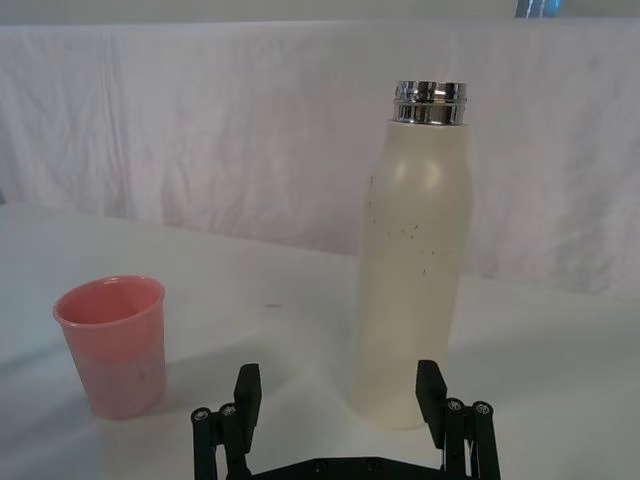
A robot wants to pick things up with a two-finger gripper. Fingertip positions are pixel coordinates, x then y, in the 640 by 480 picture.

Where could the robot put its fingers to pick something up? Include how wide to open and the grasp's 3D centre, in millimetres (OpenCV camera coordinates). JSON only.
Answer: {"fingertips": [[43, 353], [183, 317]], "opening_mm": 89, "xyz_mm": [-144, 62, 275]}

